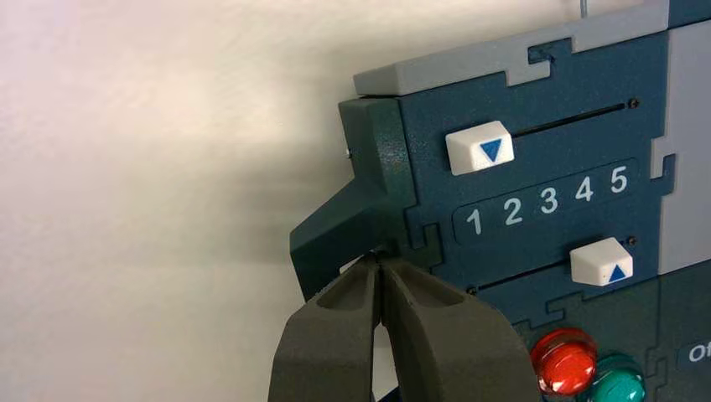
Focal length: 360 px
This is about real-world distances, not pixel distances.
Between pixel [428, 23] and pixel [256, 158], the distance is 0.116 meters.
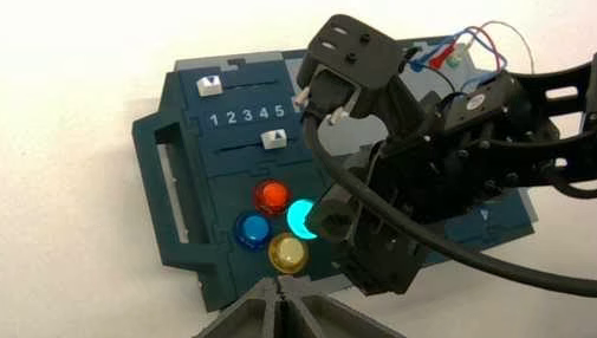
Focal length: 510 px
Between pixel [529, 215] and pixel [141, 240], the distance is 0.367 meters.
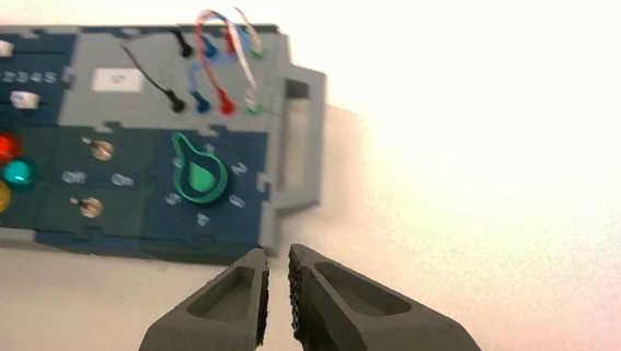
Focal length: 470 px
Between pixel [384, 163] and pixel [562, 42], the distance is 0.225 meters.
